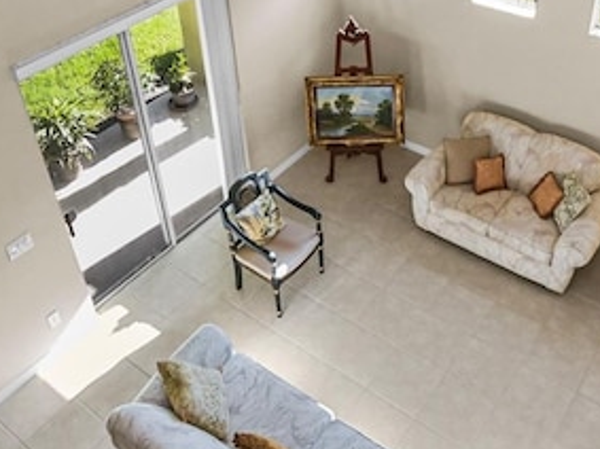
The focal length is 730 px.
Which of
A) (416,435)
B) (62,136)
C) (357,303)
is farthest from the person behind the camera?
(62,136)

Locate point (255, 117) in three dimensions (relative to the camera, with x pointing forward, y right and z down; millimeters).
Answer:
(7633, -429, -1103)

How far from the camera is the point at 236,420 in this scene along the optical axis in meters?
5.41

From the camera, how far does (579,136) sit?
6792mm

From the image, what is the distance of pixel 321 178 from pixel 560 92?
2.82m

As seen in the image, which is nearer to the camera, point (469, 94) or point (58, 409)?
point (58, 409)

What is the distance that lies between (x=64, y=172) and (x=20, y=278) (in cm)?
243

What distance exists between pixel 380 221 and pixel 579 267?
207 centimetres

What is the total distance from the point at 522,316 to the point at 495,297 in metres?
0.33

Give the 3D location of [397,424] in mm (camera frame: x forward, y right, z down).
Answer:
(5843, 783, 1557)

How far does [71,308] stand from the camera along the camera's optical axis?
6.60 m

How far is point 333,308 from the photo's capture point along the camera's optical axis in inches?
267

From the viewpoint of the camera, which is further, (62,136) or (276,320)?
(62,136)

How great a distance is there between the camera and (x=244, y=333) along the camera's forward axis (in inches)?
263

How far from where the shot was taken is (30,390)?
21.2ft

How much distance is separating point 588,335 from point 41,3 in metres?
5.02

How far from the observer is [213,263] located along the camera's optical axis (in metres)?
7.37

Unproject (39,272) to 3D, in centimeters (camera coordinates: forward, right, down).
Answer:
(617, -196, 35)

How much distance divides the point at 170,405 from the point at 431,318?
245 cm

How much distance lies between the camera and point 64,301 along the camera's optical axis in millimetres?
6516

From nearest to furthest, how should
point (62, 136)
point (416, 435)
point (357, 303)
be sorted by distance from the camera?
point (416, 435), point (357, 303), point (62, 136)

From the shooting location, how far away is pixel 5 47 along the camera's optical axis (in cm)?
511

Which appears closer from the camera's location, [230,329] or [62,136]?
[230,329]
